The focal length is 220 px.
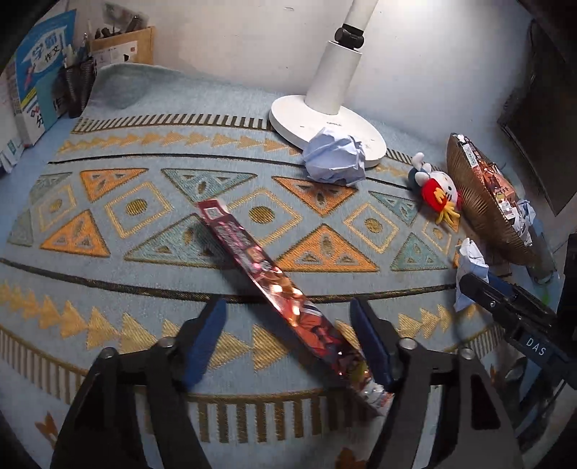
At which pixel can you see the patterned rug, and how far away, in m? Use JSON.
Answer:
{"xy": [108, 201], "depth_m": 0.136}

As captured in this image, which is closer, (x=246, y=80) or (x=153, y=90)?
(x=153, y=90)

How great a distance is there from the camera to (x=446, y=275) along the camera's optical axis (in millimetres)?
182

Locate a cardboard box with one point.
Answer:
[122, 47]

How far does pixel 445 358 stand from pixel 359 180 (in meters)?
0.172

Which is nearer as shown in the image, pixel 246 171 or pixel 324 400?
pixel 324 400

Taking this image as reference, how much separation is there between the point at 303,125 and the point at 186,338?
233 mm

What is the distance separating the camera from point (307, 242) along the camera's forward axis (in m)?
0.162

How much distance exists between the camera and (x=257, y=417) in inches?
3.62

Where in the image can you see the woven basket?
(479, 205)

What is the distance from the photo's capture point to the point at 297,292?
0.118 metres

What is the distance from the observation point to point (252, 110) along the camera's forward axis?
0.825 ft

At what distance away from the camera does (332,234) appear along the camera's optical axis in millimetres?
172

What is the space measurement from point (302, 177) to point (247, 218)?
0.071 metres

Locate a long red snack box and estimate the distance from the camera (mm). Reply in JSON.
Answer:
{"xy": [260, 267], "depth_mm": 122}

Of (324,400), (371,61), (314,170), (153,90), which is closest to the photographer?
(324,400)

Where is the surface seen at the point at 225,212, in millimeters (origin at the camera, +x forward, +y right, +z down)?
(139, -39, -18)

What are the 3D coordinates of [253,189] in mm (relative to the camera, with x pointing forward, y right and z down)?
(177, -27, -42)

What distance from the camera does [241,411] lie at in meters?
0.092

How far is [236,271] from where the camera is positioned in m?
0.137

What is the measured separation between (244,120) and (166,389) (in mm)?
263
